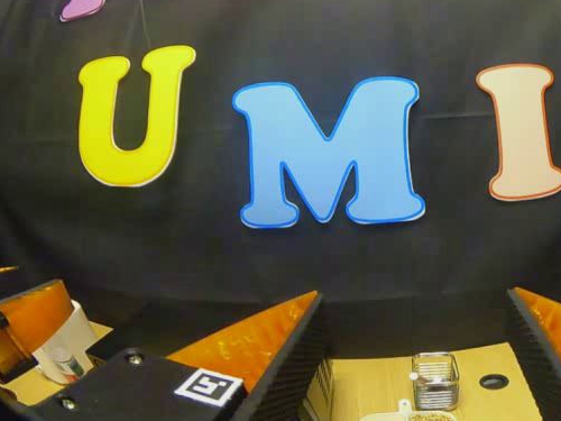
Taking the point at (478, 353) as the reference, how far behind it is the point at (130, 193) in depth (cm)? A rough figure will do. 12
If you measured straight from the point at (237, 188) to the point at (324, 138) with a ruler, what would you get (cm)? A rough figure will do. 20
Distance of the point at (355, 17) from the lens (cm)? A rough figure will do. 59
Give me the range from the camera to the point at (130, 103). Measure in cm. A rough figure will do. 70
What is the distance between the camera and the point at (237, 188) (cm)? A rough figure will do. 70
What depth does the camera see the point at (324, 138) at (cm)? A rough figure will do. 64
